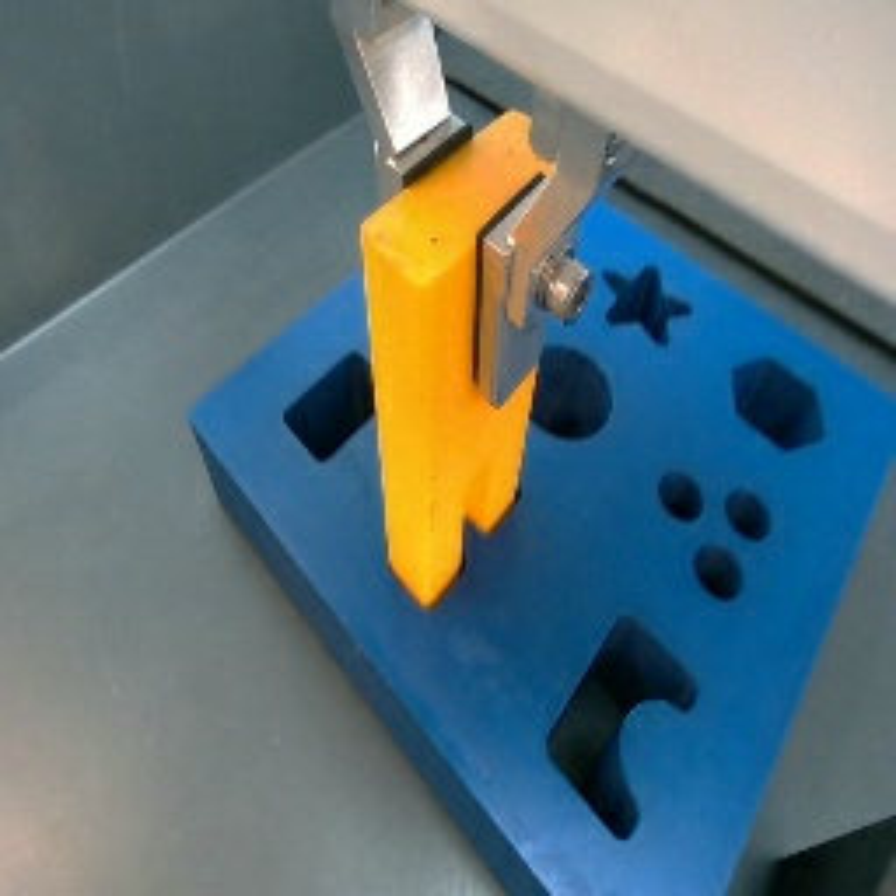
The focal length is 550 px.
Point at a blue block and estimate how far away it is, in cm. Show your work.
Location: (603, 698)
Endpoints: (374, 704), (835, 362)
Size in pixels = sqrt((835 - 374)^2 + (704 - 362)^2) = 574 px
Actual size: about 23.9 cm
Distance = focal length * actual size / size in pixels = 550 * 23.9 / 574 = 22.9 cm
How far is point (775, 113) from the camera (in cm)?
6.1
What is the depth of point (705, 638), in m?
0.190
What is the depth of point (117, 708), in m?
0.219
